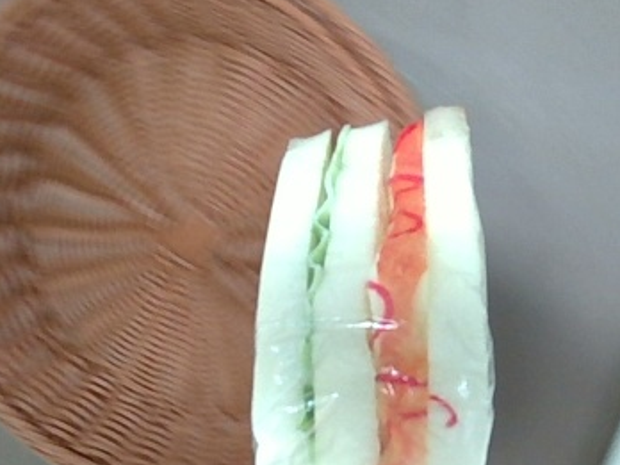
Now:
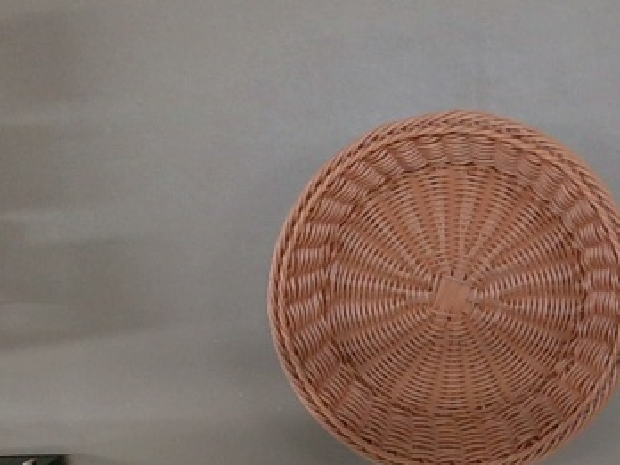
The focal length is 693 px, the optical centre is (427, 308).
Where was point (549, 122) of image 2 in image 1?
[430, 56]
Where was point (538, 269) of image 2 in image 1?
hidden
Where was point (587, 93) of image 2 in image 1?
[498, 38]
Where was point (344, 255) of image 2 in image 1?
[77, 119]
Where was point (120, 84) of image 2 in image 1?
out of view
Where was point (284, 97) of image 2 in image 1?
out of view
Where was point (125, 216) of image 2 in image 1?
out of view
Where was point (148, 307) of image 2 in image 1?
out of view
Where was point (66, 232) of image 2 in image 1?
out of view
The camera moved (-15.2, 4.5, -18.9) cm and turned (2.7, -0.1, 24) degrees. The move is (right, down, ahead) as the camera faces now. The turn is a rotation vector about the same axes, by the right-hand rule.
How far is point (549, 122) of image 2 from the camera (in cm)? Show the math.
Same point in image 1: (430, 56)
Lens distortion: small
Corrected for the turn = (430, 56) rotated by (-2.7, 0.1, -24) degrees = (337, 111)
Shift in x = 337 - 549 = -212 px
Pixels from centre = 337 - 427 = -90 px
Depth = (focal length · move right - pixels from centre · move ahead) / shift = (693 · (-15.2) - (-90) · (-18.9)) / (-212) = (-10533.6 - 1701) / (-212) = -12234.6 / (-212) = 57.7 cm
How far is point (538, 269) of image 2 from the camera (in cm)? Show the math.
Same point in image 1: hidden, so can't triangulate
Estimated depth ≈ 57.9 cm
